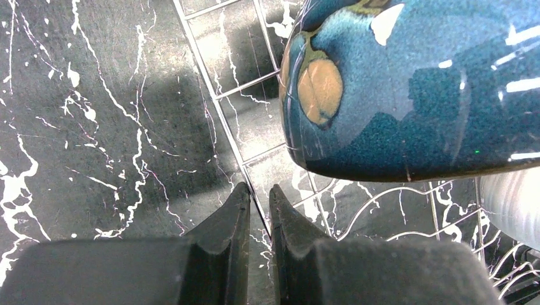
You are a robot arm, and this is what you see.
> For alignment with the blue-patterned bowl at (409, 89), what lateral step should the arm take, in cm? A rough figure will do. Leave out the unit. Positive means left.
-4
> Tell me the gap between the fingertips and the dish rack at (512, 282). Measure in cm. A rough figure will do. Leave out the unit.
38
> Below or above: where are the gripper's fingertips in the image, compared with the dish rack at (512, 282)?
above
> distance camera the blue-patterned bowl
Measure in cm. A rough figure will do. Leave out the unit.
7
